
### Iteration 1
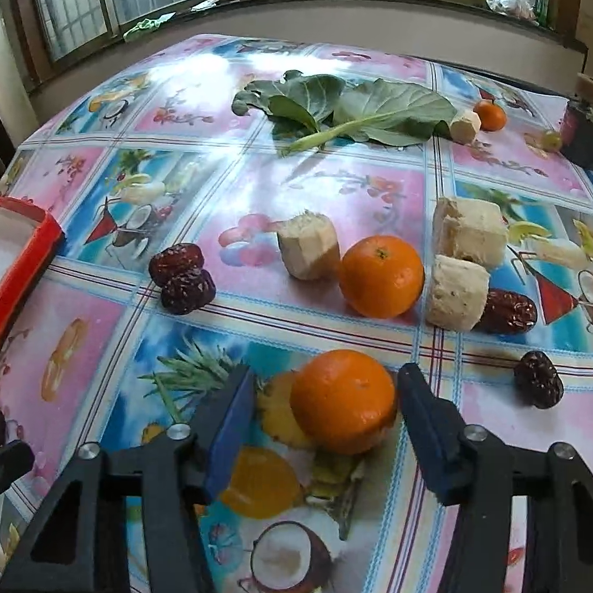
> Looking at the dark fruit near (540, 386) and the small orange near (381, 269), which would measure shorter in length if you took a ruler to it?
The dark fruit
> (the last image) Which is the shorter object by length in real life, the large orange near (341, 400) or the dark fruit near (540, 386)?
The dark fruit

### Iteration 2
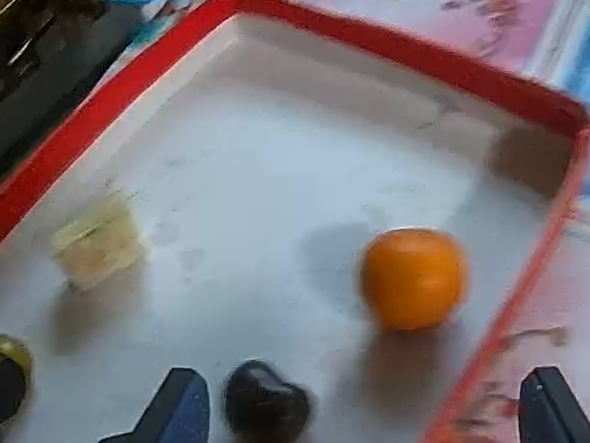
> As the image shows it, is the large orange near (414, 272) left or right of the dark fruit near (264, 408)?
Right
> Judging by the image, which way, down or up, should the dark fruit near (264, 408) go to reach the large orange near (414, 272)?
Up

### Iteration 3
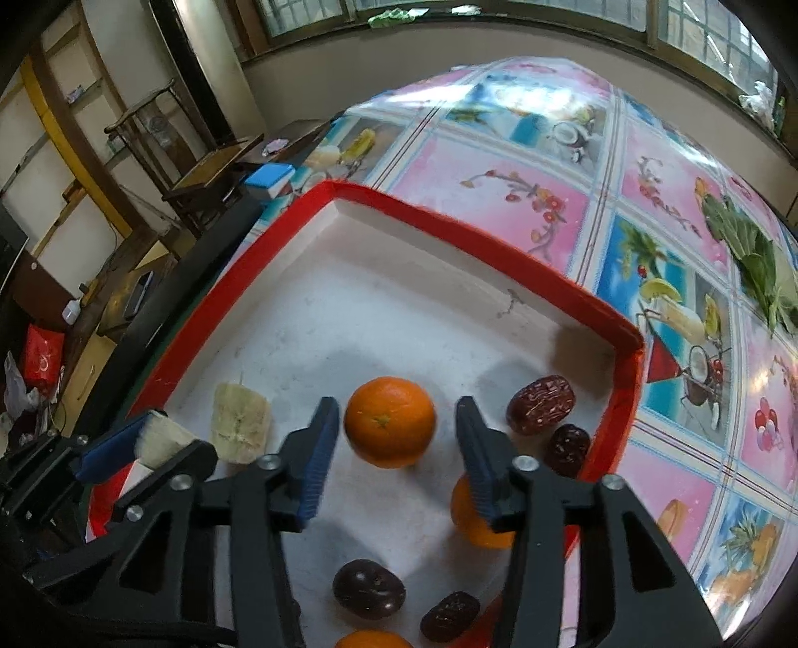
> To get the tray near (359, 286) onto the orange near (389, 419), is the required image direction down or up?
Down
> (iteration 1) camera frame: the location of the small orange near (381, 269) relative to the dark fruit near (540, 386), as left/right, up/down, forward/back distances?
Left: 64 millimeters, up: 46 millimeters, forward: 17 millimeters
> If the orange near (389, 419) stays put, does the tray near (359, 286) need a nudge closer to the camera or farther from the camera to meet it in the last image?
Closer
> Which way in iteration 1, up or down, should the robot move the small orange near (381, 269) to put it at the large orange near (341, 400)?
Down
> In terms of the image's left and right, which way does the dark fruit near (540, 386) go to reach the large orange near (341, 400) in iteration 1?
Left
